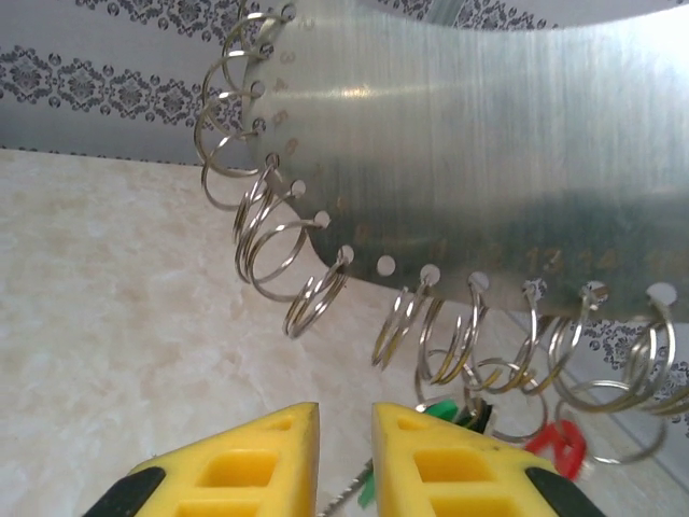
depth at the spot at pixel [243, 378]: 15.1 in
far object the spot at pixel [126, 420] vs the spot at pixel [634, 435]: the spot at pixel [634, 435]
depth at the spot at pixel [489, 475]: 2.5 in
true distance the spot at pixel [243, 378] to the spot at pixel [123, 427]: 4.1 in
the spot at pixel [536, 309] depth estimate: 3.1 in
